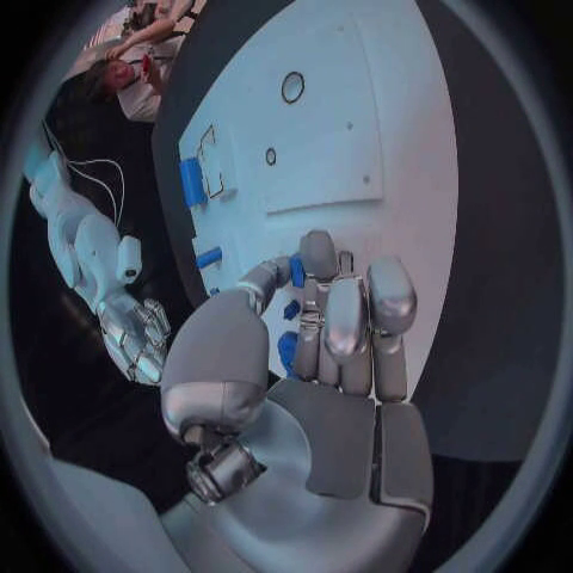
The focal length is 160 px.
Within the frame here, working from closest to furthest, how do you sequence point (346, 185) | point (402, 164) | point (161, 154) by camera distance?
point (402, 164)
point (346, 185)
point (161, 154)

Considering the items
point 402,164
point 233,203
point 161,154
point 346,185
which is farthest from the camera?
point 161,154

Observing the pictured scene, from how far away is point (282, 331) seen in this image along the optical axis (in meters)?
0.22

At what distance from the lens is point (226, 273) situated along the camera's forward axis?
247 mm

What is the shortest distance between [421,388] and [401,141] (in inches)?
6.82

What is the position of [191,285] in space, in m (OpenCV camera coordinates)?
(-0.290, 0.001, 0.434)

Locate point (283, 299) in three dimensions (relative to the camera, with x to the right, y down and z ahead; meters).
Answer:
(-0.007, 0.013, 0.194)

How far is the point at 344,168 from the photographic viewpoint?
100 mm

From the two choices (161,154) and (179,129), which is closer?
(179,129)

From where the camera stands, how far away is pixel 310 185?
11.9 centimetres

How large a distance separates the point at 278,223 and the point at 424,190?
0.408ft

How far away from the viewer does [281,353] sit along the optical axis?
0.21m

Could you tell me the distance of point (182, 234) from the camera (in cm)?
35.8

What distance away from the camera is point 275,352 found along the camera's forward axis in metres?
0.25

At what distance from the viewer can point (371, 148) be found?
0.278 feet

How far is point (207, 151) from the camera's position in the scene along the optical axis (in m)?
0.17

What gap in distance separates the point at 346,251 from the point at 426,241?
0.06 metres

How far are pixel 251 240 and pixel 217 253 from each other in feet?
0.21

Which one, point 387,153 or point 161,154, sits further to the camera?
point 161,154

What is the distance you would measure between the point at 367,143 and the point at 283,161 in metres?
0.07

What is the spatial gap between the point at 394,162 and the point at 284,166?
87 millimetres

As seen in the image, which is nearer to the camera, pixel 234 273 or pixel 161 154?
pixel 234 273

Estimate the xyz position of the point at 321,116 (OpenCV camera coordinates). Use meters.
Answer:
(0.023, -0.098, 0.094)
